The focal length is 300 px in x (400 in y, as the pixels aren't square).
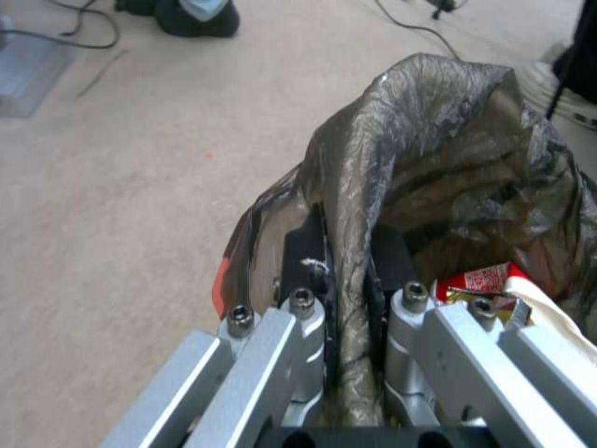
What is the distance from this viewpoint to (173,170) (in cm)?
69.5

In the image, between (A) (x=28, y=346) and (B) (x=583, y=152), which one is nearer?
(A) (x=28, y=346)

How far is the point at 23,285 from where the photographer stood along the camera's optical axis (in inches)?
20.40

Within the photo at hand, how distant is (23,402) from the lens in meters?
0.43

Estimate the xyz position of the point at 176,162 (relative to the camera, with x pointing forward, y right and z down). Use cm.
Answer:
(71.1, -28.4, -11.3)

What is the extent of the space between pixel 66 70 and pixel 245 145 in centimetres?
57.2

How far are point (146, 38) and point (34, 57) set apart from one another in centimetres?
30.9

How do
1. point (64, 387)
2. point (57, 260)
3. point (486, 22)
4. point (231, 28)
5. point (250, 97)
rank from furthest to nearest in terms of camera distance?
point (486, 22) > point (231, 28) > point (250, 97) > point (57, 260) > point (64, 387)

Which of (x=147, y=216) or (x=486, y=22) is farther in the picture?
(x=486, y=22)

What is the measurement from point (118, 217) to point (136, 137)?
0.669ft

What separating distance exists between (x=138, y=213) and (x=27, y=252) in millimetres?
194

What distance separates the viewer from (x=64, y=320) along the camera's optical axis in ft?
1.62

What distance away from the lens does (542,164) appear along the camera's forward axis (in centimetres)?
20.1

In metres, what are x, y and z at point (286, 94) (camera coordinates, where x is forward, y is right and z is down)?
(0.901, -0.033, -0.294)

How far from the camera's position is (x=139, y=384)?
0.45 meters

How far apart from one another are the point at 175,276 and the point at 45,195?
13.08 inches

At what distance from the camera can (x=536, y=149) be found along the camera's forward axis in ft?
0.64

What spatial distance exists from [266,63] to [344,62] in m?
0.27

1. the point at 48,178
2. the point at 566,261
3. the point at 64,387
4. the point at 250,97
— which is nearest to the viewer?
the point at 566,261

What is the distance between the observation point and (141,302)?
0.52 m

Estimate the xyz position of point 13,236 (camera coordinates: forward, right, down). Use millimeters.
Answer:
(566, -537, 15)

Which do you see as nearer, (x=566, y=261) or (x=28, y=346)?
(x=566, y=261)

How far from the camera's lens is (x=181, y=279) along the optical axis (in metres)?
0.55
